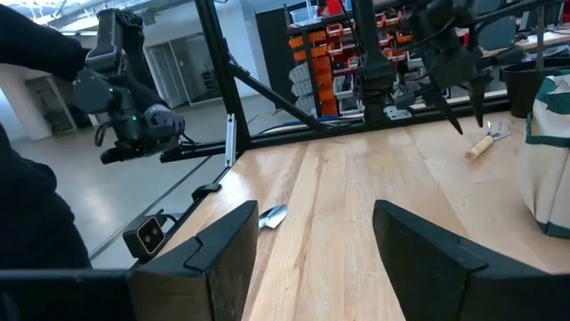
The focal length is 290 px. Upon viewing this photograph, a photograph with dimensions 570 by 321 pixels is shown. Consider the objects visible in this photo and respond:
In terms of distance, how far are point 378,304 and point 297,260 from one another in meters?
0.110

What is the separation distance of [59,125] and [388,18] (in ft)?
16.395

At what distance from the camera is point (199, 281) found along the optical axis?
5.5 cm

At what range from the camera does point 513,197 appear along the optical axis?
0.370 m

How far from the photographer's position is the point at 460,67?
1.359 ft

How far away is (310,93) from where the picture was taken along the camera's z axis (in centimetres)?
288.0

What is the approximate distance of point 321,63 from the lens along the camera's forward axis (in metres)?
2.616

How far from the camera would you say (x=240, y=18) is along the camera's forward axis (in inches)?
179.24

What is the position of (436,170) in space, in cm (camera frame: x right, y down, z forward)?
(25.0, 1.5, 47.6)

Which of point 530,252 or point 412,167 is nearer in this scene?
point 530,252

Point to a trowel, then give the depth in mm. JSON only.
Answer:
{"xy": [272, 215], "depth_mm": 456}

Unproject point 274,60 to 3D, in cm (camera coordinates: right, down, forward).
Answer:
(-14.1, -122.5, 347.9)

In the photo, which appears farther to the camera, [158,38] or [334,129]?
[158,38]

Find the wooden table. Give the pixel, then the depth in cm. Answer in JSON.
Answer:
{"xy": [356, 187], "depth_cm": 48.6}

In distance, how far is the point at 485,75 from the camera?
41.8 centimetres

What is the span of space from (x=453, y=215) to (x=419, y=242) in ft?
1.130

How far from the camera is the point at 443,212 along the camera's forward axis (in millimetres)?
373

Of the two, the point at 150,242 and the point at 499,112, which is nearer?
the point at 150,242

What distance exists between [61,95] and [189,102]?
6.201 ft
